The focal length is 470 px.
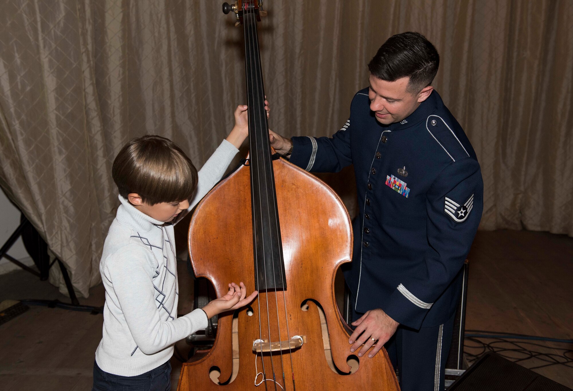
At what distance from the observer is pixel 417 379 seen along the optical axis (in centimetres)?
140

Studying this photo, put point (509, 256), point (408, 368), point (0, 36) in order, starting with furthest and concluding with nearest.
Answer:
point (509, 256), point (0, 36), point (408, 368)

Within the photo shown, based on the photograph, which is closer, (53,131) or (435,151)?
(435,151)

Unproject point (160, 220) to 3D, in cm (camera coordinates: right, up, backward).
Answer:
(-30, -6, -112)

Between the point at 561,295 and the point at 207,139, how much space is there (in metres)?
2.26

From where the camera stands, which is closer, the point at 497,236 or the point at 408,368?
the point at 408,368

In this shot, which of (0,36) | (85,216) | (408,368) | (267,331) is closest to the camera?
(267,331)

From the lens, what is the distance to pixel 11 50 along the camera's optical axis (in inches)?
85.9

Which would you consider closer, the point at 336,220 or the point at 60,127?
the point at 336,220

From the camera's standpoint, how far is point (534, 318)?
2.50 meters

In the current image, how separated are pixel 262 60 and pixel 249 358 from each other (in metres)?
2.19

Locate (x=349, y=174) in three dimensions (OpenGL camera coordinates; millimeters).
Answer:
(420, 141, -3166)

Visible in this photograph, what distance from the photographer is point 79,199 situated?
8.19ft

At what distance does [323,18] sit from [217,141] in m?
0.99

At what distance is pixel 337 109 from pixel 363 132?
1.70 m

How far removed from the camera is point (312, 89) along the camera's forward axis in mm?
3057

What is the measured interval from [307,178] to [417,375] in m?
0.67

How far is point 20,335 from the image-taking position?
2.35 metres

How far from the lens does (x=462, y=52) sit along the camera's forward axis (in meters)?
3.17

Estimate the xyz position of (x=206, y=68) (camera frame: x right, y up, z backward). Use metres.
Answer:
(-0.47, 0.75, -2.81)

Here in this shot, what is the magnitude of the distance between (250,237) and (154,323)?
1.04 ft

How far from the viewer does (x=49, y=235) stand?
244 cm

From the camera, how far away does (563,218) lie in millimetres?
3457
